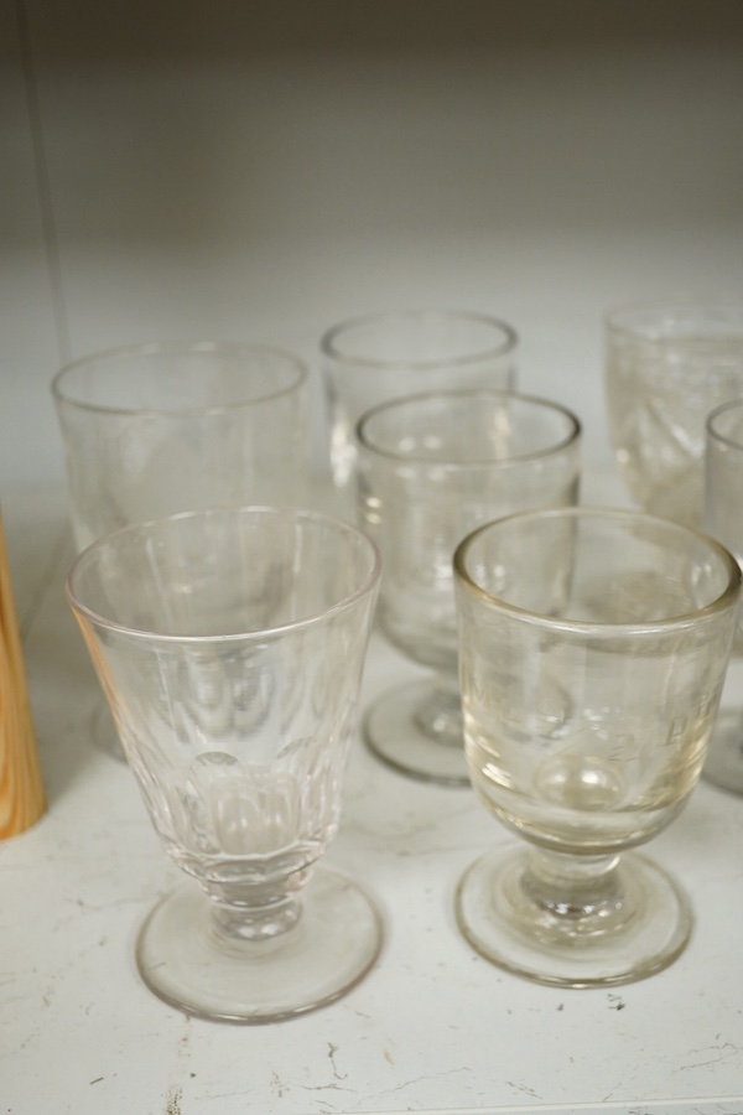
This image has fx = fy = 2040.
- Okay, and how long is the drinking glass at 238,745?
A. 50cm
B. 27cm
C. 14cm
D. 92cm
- C.
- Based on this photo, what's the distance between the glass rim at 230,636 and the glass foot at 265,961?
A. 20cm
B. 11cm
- B.
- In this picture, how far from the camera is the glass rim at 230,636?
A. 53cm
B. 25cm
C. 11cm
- A.
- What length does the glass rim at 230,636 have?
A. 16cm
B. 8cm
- B.
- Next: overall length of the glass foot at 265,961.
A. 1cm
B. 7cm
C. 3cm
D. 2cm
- B.
